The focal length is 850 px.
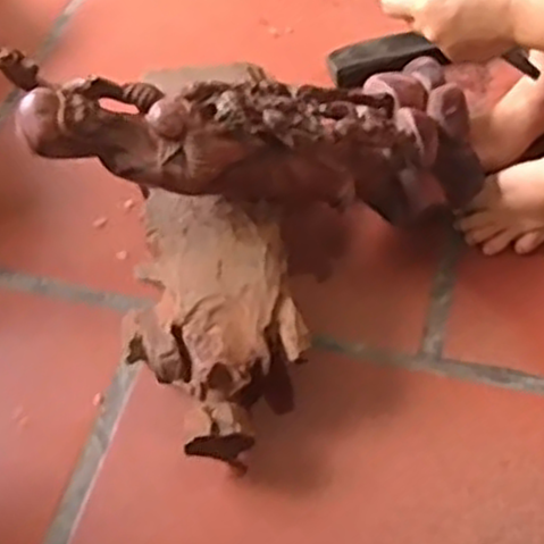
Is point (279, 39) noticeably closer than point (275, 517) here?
No

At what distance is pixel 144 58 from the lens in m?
1.009

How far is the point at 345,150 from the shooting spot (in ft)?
2.389

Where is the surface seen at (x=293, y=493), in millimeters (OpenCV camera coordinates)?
(18, 178, 697)

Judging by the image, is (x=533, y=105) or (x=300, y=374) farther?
(x=533, y=105)

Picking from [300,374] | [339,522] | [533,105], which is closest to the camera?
[339,522]

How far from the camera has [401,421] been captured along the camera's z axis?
0.720 m

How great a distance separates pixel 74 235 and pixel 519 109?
0.465 metres

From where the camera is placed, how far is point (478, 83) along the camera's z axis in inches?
36.93

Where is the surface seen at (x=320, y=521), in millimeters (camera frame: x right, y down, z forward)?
(39, 197, 683)

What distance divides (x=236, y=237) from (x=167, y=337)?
0.346 feet

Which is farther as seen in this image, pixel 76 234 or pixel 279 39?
pixel 279 39

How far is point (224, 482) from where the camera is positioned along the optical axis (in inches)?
27.73

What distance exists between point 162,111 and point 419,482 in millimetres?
358

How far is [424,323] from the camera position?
776 mm

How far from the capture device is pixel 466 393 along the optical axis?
731 millimetres

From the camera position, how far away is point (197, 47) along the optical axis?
101.3 cm

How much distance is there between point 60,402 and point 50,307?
0.323 ft

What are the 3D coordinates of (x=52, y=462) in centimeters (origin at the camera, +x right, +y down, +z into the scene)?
(-18.6, 16.2, 74.5)

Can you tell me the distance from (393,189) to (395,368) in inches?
6.47

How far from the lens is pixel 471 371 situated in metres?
0.750

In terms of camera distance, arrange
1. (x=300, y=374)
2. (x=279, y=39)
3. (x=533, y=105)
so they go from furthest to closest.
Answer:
(x=279, y=39), (x=533, y=105), (x=300, y=374)

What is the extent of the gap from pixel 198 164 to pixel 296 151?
8.6cm
